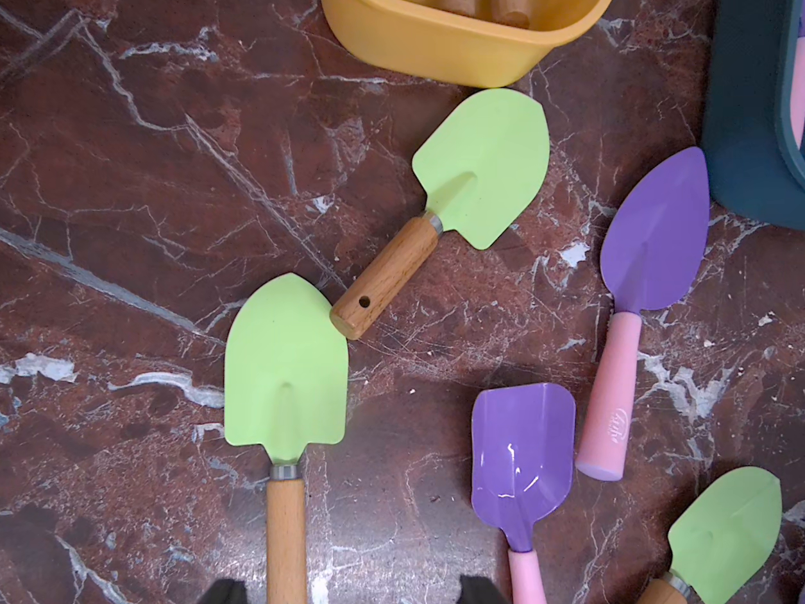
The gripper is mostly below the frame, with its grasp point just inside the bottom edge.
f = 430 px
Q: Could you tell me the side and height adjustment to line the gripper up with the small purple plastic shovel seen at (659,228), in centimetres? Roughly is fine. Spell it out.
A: Twenty-one centimetres to the right, three centimetres up.
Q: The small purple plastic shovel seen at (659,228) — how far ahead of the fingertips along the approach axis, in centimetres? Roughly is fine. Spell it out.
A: Twenty-three centimetres.
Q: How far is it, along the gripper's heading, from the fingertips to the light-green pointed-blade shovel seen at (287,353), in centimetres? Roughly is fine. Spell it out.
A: Seventeen centimetres.
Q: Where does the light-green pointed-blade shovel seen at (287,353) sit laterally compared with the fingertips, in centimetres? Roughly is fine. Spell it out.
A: Four centimetres to the left.
